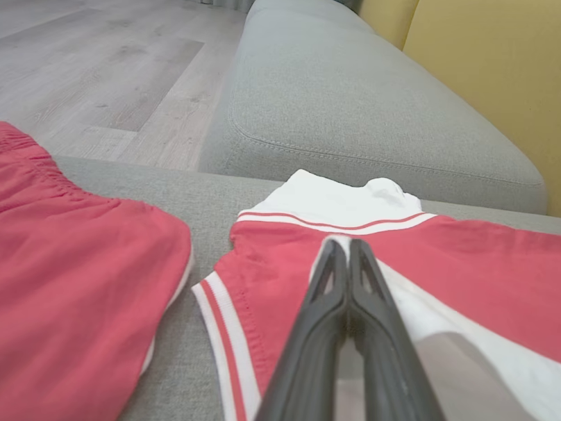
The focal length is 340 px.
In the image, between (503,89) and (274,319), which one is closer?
(274,319)

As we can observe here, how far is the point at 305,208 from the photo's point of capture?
0.262 meters

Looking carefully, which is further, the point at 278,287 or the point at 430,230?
the point at 430,230

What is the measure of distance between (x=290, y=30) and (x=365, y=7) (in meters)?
1.278

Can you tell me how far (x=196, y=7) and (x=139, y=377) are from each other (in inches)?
132.50

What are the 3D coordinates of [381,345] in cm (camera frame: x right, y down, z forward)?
(2.1, 2.8, 6.7)

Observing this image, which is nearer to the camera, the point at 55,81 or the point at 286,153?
the point at 286,153

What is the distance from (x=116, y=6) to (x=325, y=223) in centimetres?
279.4

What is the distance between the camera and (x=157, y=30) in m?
2.151

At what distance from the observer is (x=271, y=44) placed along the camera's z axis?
0.777m

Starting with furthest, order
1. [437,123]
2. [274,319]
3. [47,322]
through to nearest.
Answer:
1. [437,123]
2. [274,319]
3. [47,322]

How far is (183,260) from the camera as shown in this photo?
17.6 centimetres

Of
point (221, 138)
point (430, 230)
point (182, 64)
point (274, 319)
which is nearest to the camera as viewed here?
point (274, 319)

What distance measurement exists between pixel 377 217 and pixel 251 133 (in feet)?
0.830

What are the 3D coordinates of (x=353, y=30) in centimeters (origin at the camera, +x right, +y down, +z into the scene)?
(26.0, -65.3, 120.9)

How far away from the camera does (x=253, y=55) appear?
0.725 meters

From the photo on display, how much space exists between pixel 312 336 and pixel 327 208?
20.3 centimetres

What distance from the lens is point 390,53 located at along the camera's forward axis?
978 mm

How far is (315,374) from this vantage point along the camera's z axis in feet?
0.204

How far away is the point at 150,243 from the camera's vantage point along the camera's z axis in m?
0.169

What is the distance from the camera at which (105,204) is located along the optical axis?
194 millimetres

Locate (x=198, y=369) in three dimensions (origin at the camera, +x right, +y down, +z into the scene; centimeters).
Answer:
(-3.4, 6.7, 14.9)

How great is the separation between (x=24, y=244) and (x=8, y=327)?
4.3 cm
